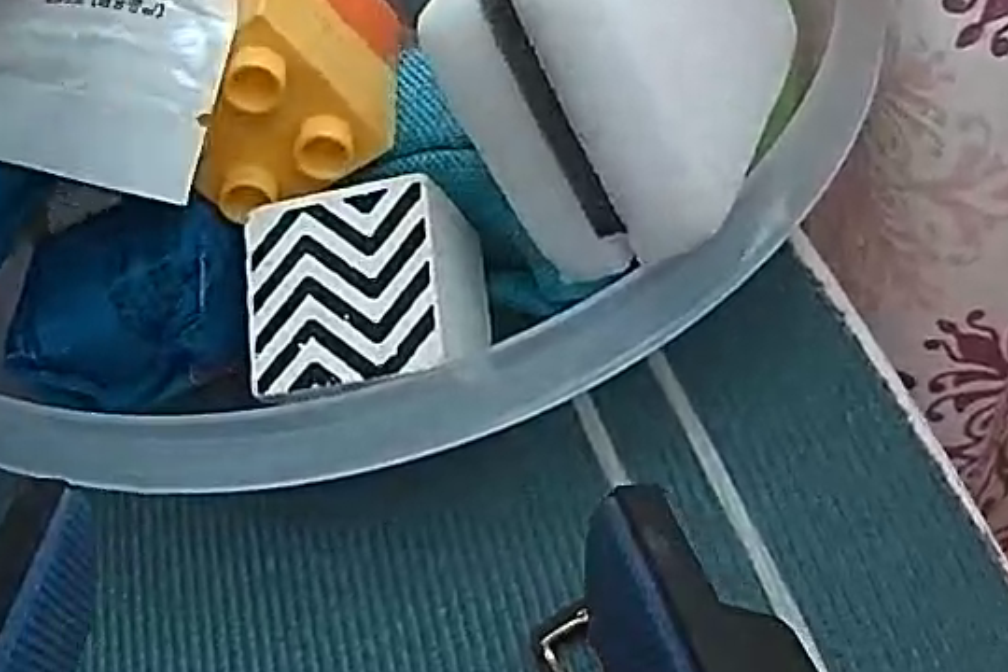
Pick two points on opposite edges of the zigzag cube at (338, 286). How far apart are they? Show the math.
True span: about 3.5 cm
Edges: (248, 304), (481, 259)
Apparent span = sqrt((481 - 248)^2 + (304 - 259)^2) = 237 px
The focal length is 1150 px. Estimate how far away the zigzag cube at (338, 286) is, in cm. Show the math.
Depth = focal length * true span / apparent span = 1150 * 3.5 / 237 = 17.0 cm
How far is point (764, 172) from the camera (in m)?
0.161
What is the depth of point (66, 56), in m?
0.168
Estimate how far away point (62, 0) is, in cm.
17.0
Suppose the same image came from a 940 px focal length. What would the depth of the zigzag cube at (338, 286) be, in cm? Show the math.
Depth = focal length * true span / apparent span = 940 * 3.5 / 237 = 13.9 cm
